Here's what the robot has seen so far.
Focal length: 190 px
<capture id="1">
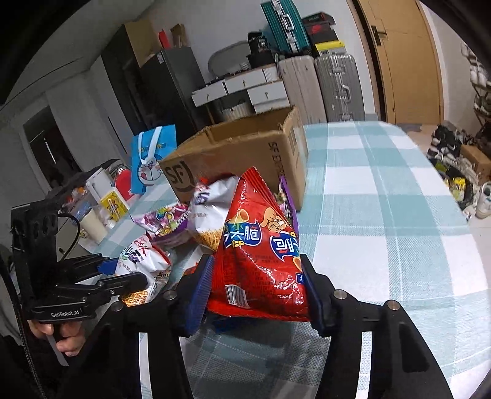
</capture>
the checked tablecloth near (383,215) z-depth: 0.197 m
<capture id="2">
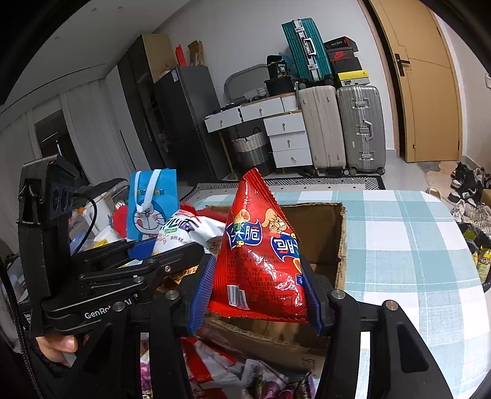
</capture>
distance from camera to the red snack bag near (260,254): 0.100 m
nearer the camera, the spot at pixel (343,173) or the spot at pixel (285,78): the spot at pixel (285,78)
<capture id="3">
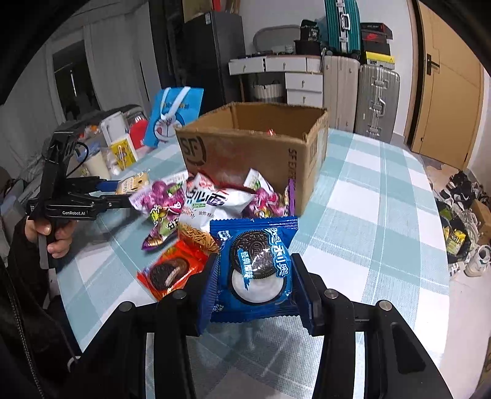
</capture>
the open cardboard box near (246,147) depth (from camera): 0.225 m
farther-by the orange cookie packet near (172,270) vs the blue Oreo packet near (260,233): 0.057 m
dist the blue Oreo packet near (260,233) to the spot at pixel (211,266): 0.038 m
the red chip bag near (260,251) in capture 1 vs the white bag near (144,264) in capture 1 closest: the red chip bag
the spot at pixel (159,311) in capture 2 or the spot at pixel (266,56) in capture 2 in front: the spot at pixel (159,311) in capture 2
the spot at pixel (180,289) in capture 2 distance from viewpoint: 0.081 m
